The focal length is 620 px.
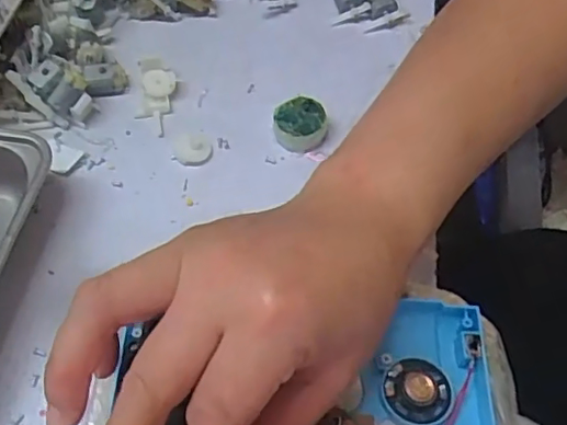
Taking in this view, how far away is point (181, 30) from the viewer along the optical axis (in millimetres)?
455

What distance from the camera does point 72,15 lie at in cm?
42.5

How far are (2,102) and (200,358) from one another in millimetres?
271

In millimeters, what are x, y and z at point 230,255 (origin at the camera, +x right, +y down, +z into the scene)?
(-18, 15, 210)

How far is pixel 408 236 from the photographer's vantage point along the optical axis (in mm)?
250

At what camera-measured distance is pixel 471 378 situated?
0.280 metres

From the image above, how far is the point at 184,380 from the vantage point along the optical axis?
0.665ft

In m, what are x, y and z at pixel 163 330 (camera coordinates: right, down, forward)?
(-0.040, 0.040, 0.207)

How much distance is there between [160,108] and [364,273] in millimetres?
235

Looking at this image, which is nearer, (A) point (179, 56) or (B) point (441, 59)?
(B) point (441, 59)

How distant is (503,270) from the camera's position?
42.5cm

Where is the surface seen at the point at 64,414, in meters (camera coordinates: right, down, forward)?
(-0.076, 0.070, 0.210)

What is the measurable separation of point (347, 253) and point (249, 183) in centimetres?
16.9

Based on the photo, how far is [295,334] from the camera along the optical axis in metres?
0.198

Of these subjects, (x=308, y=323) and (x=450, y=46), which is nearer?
(x=308, y=323)

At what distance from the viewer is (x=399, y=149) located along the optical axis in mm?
263

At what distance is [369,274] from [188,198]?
0.177 metres

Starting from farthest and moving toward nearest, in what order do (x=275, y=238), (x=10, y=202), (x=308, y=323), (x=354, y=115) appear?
(x=354, y=115), (x=10, y=202), (x=275, y=238), (x=308, y=323)

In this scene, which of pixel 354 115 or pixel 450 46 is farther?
pixel 354 115

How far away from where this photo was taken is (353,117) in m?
0.417

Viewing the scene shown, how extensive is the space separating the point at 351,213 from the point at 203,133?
18.7cm

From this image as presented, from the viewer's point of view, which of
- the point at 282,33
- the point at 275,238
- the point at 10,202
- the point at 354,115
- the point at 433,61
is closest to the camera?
the point at 275,238
